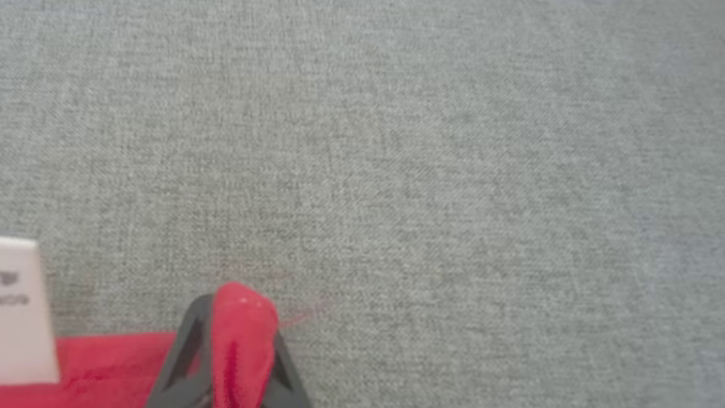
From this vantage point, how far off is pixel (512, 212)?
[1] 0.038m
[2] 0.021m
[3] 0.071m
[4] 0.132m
4
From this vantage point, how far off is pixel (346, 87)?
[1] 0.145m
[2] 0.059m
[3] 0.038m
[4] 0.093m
1
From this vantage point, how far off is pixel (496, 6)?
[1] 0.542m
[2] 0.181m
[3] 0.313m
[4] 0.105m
2
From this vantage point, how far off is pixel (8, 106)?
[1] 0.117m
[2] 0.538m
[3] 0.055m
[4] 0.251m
1
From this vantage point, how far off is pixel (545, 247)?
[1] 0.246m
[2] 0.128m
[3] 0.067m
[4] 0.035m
2
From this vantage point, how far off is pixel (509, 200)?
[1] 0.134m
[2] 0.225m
1
